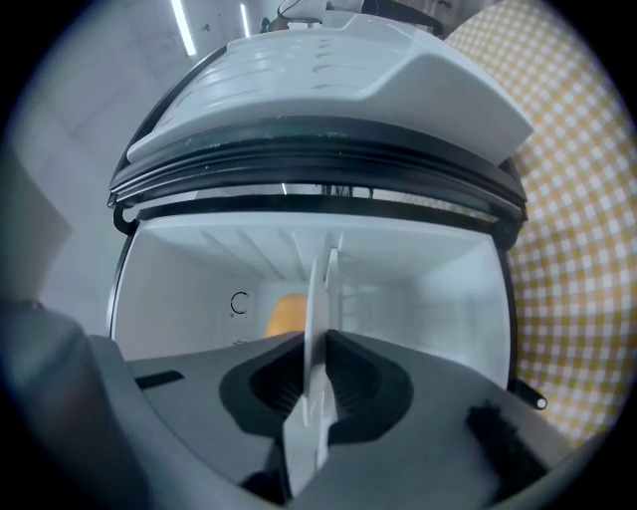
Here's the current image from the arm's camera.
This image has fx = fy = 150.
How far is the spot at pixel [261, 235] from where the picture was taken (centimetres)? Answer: About 13 cm
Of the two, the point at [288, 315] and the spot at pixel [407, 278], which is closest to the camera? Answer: The point at [288, 315]
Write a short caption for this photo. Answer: Gripper reaching into an open white container
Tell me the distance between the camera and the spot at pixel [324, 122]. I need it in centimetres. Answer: About 7 cm
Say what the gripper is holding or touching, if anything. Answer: A thin white divider or panel
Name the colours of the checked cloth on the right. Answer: Yellow and white
